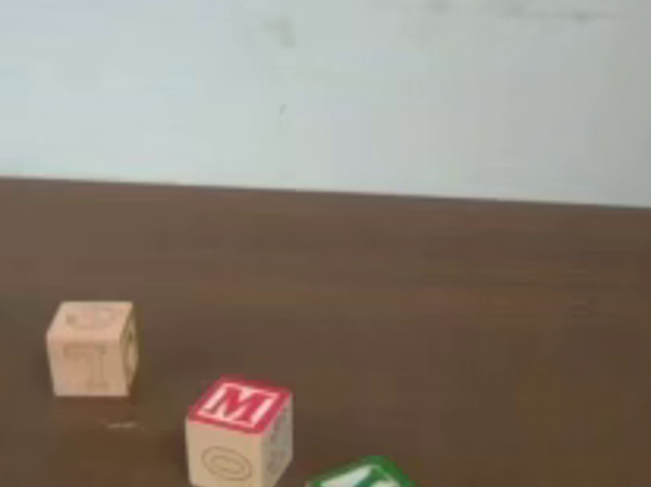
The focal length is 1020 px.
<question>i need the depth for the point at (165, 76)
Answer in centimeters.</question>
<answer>61.8 cm.</answer>
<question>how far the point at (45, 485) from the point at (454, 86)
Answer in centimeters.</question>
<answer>33.6 cm.</answer>
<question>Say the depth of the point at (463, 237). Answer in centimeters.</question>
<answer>58.4 cm.</answer>
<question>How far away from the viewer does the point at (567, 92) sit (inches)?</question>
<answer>23.5 in.</answer>
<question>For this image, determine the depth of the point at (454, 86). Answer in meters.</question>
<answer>0.602 m.</answer>
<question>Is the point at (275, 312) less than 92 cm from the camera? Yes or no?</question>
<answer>Yes.</answer>
